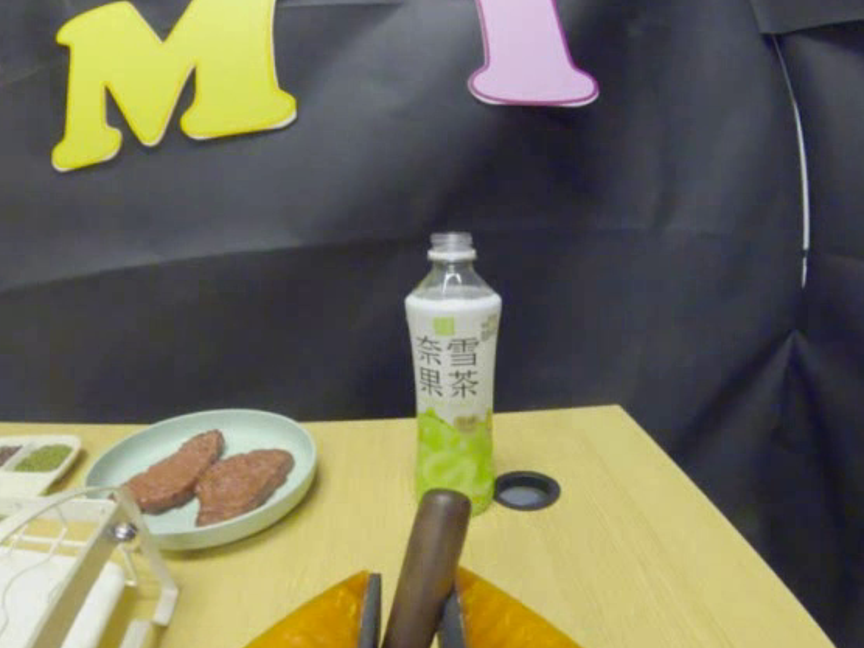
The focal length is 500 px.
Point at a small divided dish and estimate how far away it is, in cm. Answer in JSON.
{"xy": [16, 460], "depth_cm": 40.3}
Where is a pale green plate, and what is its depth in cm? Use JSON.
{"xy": [135, 457], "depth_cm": 41.6}
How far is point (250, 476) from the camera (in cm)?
36.5
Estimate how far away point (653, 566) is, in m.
0.272
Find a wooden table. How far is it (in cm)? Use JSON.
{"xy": [647, 569], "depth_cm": 27.0}
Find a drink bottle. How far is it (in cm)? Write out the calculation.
Location: (454, 373)
Opposite edges: (414, 374), (494, 374)
Apparent span = 494 - 414 = 80 px
Actual span ≈ 4.8 cm
Distance = focal length × actual span / apparent span = 500 × 4.8 / 80 = 30.0 cm
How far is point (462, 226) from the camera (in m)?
0.534
